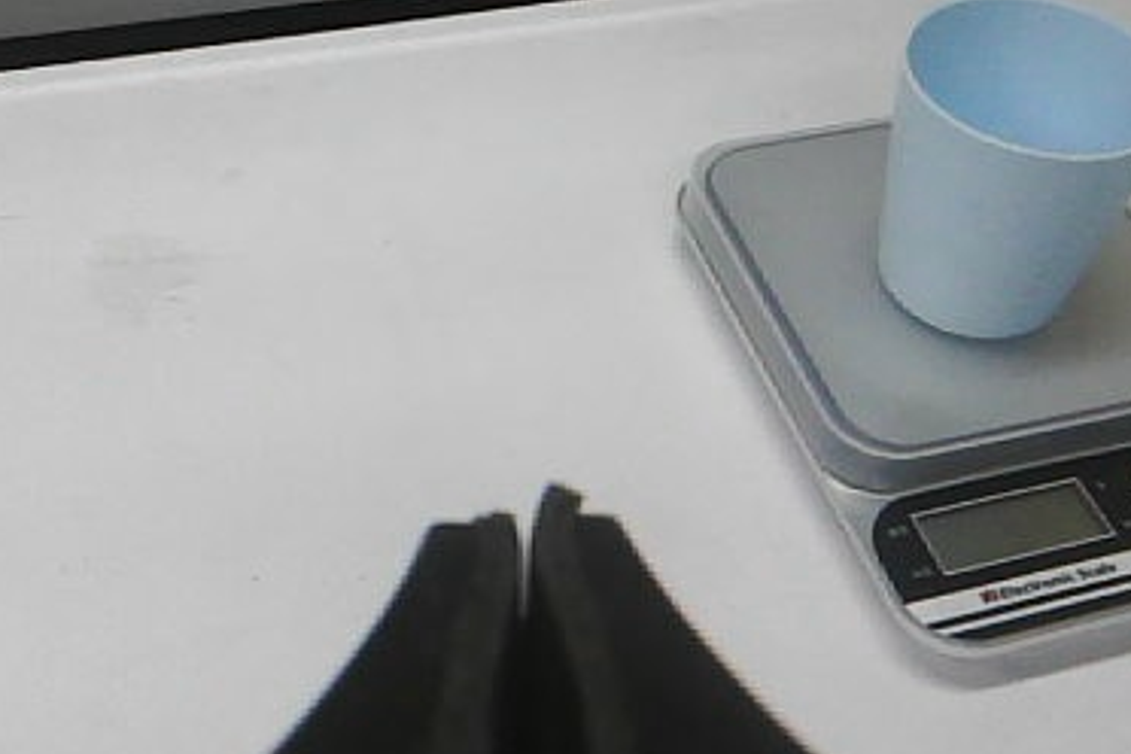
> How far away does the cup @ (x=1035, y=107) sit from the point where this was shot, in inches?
18.0 inches
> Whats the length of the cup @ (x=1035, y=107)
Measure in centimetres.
10.0 centimetres
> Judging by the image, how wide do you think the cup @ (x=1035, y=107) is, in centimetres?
6.5 centimetres
